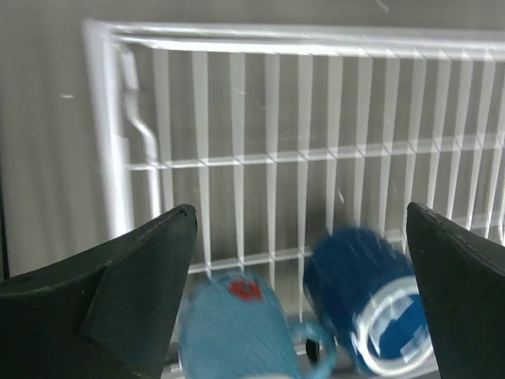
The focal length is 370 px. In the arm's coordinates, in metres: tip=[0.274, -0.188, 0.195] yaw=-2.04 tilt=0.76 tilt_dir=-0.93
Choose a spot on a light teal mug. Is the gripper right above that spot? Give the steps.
Light teal mug: pixel (237, 338)
Where the gripper would land: (218, 148)
Error right in the image ~ -0.014 m, after correcting for the viewing angle (in raw pixels, the point is right of the landing spot)
Error up in the image ~ -0.103 m
Image right, in the arm's axes = (cos(yaw), sin(yaw)) = (cos(-2.04), sin(-2.04)) = (-0.452, -0.892)
Image up, in the arm's axes = (-sin(yaw), cos(yaw)) = (0.892, -0.452)
Move = error right * image right + error up * image up = -0.014 * (-0.452, -0.892) + (-0.103) * (0.892, -0.452) = (-0.086, 0.059) m
New position = tip + move = (0.274, -0.188) + (-0.086, 0.059) = (0.188, -0.129) m
Length of the move = sqrt((-0.086)**2 + 0.059**2) = 0.104 m
Lined up (within 0.02 m)? 0.104 >= 0.02, so no
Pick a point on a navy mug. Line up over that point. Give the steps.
Navy mug: pixel (361, 287)
Where the gripper would land: (218, 148)
Error right in the image ~ 0.072 m
Error up in the image ~ -0.085 m
Image right, in the arm's axes = (cos(yaw), sin(yaw)) = (cos(-2.04), sin(-2.04)) = (-0.452, -0.892)
Image up, in the arm's axes = (-sin(yaw), cos(yaw)) = (0.892, -0.452)
Move = error right * image right + error up * image up = 0.072 * (-0.452, -0.892) + (-0.085) * (0.892, -0.452) = (-0.108, -0.026) m
New position = tip + move = (0.274, -0.188) + (-0.108, -0.026) = (0.166, -0.214) m
Length of the move = sqrt((-0.108)**2 + (-0.026)**2) = 0.111 m
Lined up before the move (within 0.02 m)? 0.111 >= 0.02, so no
